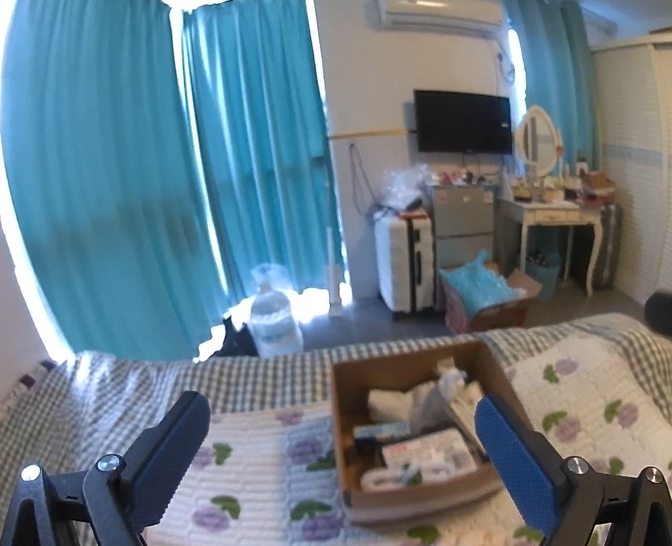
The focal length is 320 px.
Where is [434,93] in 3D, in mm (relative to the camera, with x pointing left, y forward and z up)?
(-619, 1764, 1164)

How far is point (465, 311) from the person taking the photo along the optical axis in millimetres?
1506

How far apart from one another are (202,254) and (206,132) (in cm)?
83.7

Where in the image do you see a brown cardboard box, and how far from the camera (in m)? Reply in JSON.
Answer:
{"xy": [358, 496], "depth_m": 0.242}

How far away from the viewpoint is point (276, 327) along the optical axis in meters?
1.60

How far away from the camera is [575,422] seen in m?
0.35

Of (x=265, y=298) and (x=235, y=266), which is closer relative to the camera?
(x=265, y=298)

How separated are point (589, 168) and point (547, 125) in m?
0.57

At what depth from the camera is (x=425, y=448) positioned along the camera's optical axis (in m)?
0.33

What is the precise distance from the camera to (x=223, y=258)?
2.18 m

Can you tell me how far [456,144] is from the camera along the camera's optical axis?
6.244 ft

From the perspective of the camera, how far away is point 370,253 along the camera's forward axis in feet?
7.28

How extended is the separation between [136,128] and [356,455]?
1.65m

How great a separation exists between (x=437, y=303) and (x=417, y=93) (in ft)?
4.41

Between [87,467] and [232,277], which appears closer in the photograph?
[87,467]

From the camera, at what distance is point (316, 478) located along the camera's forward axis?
0.35 meters

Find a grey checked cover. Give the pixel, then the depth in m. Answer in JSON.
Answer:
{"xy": [108, 387], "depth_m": 0.523}

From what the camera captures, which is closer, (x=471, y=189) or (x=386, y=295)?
(x=471, y=189)

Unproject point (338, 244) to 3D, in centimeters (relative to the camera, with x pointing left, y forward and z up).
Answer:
(-1.6, 226.8, 20.4)
